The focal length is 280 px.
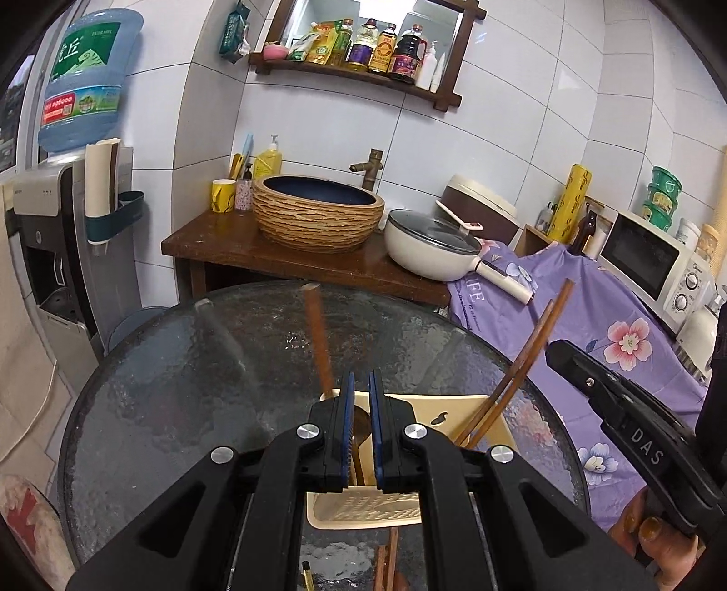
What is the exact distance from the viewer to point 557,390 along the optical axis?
583mm

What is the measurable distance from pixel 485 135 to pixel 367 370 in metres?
1.014

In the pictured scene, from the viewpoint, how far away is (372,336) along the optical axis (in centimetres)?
49.7

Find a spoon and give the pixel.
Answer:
[364,423]

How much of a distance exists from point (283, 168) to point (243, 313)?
0.713 meters

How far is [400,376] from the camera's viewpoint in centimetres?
43.0

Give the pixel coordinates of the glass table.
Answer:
[182,387]

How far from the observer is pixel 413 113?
83.6 cm

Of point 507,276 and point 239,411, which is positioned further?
point 507,276

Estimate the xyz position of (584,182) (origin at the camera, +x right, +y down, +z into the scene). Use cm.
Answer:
(89.5, -50.0, 77.9)

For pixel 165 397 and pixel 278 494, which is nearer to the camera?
pixel 278 494

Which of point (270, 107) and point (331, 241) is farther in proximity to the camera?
point (270, 107)

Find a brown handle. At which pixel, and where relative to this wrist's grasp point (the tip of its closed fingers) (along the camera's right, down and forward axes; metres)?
(316, 328), offset (-0.025, -0.023, 0.019)

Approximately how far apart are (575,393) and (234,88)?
4.625 feet

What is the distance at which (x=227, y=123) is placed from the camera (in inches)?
29.18

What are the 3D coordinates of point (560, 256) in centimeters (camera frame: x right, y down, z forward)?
(74.3, -18.7, 84.5)

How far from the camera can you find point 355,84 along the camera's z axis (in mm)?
764

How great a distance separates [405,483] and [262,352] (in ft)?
1.209

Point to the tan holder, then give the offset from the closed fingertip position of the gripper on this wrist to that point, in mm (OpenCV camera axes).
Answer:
[459, 403], offset (78, 43, 75)

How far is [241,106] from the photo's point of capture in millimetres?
769

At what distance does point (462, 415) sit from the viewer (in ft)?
0.698
